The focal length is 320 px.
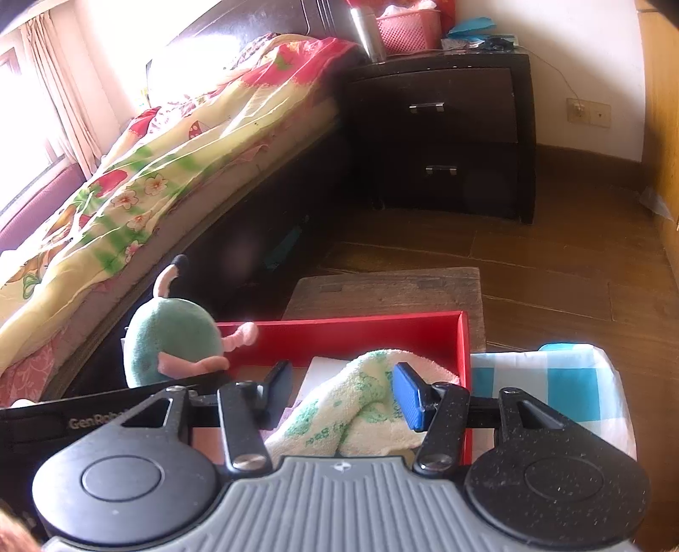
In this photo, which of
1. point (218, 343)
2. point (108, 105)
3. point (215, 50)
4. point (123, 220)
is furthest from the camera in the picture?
point (108, 105)

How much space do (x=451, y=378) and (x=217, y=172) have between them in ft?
1.784

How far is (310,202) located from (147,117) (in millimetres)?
1093

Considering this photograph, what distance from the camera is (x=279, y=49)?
78.5cm

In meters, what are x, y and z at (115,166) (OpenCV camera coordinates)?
(-0.587, -0.334, 0.615)

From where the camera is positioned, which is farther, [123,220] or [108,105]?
[108,105]

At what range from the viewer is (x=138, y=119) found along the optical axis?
3.730 feet

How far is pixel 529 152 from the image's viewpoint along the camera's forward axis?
24.73 inches

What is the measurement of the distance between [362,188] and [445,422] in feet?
3.358

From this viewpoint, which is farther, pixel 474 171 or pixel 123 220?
pixel 474 171

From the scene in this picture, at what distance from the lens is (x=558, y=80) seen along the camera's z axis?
68.1 cm

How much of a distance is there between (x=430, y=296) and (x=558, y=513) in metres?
0.361

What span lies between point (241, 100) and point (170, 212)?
0.463 meters

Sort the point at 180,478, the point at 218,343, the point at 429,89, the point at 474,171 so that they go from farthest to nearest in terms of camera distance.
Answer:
1. the point at 474,171
2. the point at 429,89
3. the point at 218,343
4. the point at 180,478

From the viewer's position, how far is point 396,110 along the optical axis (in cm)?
73.6

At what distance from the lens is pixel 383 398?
21.6 cm

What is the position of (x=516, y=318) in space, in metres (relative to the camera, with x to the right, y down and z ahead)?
(0.371, 0.049, 0.602)

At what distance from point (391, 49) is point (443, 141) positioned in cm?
34.4

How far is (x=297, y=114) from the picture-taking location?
69.4 centimetres

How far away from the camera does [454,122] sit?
680mm

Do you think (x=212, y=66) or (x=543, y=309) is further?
(x=212, y=66)

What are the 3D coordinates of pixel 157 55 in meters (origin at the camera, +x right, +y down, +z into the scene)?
(-1.136, -1.476, 1.272)

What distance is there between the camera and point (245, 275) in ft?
2.228
